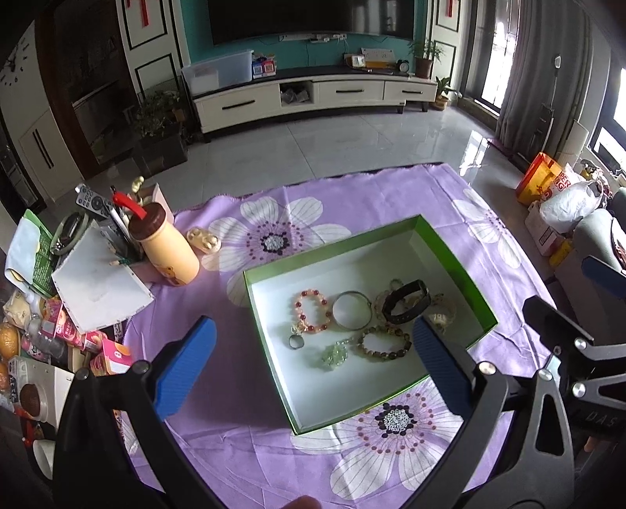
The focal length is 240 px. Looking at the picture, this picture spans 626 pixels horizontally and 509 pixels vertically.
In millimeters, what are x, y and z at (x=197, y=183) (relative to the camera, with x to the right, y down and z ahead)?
(-690, -390, 1278)

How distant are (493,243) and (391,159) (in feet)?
3.617

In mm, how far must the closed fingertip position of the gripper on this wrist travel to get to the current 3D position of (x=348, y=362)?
199

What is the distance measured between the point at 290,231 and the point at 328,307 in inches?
6.25

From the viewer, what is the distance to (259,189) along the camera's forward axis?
120.4 centimetres

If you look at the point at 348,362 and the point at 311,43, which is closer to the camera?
the point at 348,362

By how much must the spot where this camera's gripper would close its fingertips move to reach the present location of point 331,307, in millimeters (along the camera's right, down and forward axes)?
(27, 49, 205)

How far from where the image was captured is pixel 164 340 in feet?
0.994

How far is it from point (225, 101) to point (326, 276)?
1563 millimetres

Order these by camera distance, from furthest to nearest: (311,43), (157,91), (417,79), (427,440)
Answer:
1. (417,79)
2. (311,43)
3. (157,91)
4. (427,440)

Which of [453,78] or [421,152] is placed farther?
[453,78]

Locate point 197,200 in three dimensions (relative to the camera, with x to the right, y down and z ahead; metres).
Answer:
(-0.631, -0.263, 1.190)

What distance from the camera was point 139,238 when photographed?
26.8 centimetres

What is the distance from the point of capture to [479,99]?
6.373 feet

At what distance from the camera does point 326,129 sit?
1588 mm

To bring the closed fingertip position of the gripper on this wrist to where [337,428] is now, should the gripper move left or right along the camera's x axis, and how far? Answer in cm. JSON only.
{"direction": "right", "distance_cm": 3.0}

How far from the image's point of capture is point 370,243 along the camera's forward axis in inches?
13.91

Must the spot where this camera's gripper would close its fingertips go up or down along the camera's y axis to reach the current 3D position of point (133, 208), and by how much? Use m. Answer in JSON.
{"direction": "up", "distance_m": 0.090}

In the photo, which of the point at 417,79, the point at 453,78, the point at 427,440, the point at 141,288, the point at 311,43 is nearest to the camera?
the point at 427,440

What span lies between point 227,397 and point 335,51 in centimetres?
222.1

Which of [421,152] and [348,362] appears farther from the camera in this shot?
[421,152]

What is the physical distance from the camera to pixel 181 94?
50.18 inches

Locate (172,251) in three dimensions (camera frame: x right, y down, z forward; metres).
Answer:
(-0.210, 0.005, 0.315)

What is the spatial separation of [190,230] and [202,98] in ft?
4.549

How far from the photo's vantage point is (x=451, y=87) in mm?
1893

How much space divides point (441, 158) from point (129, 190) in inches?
87.26

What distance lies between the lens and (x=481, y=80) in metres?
1.733
